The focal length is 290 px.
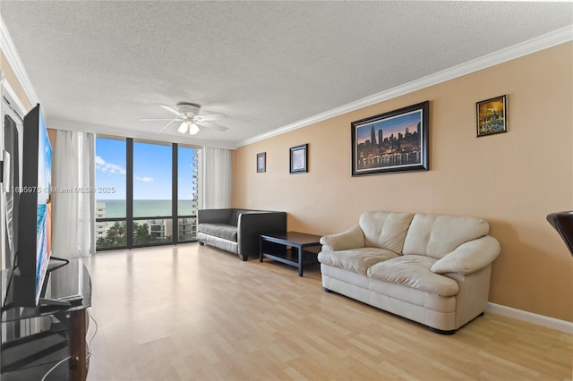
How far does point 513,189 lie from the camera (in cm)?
265

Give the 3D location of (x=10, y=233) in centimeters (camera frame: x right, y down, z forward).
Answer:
(-215, 34, 223)

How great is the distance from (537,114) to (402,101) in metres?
1.37

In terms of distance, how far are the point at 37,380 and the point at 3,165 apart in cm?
125

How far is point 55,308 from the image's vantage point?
4.46ft

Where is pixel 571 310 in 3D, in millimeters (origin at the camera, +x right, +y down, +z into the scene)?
(2321, 980, 2336)

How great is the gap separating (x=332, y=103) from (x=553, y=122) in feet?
8.01

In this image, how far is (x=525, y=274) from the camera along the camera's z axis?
2566 millimetres

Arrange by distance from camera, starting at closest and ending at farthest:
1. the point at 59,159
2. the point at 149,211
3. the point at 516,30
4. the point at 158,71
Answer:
the point at 516,30, the point at 158,71, the point at 59,159, the point at 149,211

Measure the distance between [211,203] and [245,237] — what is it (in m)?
2.30

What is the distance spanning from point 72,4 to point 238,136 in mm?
4384

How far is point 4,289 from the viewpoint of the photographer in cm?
151

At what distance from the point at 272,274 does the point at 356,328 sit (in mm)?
1845

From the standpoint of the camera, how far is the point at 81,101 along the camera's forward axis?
4.00 meters

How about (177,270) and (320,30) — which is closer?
(320,30)

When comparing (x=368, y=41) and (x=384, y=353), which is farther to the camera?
(x=368, y=41)

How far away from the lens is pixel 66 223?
5051 mm

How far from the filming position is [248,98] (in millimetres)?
3918

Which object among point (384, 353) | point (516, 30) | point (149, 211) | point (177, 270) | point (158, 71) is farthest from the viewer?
point (149, 211)

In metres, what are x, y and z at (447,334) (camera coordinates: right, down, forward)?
(1.27, 1.14, 2.27)

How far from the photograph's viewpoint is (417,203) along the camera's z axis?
11.2 feet

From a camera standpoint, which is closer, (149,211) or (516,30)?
(516,30)

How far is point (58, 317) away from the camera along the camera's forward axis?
1.38 meters
